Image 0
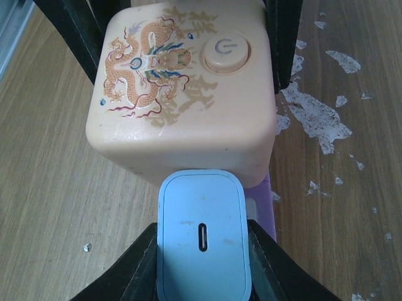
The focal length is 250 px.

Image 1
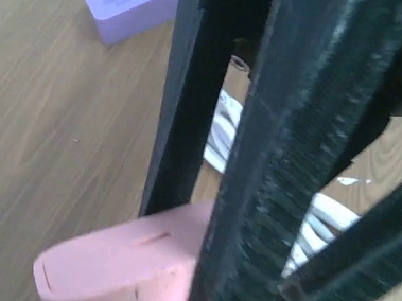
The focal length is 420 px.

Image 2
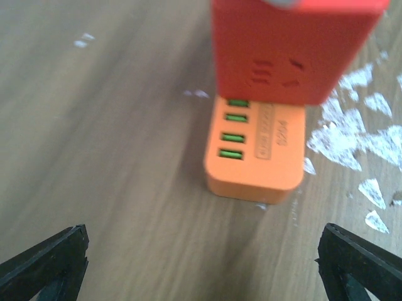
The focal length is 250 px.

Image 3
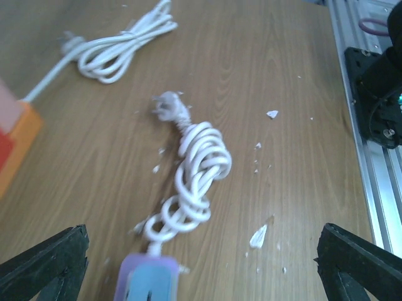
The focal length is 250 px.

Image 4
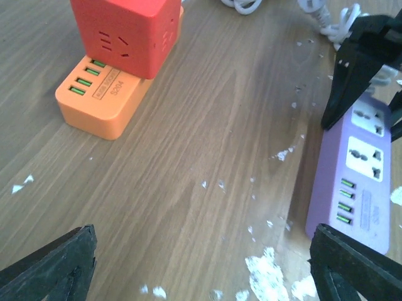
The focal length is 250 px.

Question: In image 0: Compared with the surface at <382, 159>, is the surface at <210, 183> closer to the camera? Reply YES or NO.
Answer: YES

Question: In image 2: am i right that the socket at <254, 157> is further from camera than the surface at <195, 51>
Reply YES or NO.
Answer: NO

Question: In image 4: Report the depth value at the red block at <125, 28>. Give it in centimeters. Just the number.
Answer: 16.1

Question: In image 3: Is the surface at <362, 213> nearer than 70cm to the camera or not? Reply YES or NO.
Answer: YES

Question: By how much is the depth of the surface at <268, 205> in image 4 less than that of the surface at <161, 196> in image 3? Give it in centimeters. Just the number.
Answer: 6.1

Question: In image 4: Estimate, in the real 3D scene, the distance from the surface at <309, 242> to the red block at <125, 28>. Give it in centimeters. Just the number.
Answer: 21.2

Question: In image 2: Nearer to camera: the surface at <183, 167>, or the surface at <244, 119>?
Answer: surface at <244, 119>

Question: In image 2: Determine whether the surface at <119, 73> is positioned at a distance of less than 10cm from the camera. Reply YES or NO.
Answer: NO

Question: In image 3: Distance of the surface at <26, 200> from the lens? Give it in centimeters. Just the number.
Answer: 24.8

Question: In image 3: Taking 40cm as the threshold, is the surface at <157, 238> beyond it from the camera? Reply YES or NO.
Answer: NO

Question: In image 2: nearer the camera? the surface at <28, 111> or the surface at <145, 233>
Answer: surface at <145, 233>

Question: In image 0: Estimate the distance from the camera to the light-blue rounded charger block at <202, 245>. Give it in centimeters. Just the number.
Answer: 7.5

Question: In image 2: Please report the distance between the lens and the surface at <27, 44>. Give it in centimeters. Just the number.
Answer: 22.2

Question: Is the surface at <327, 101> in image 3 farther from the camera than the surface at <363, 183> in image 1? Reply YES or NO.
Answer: YES

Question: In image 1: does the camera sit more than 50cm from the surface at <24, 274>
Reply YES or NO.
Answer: NO

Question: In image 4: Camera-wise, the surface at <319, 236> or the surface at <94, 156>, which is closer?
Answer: surface at <319, 236>

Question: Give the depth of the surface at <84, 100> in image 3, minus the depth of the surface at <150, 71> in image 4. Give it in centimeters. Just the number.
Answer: 12.7

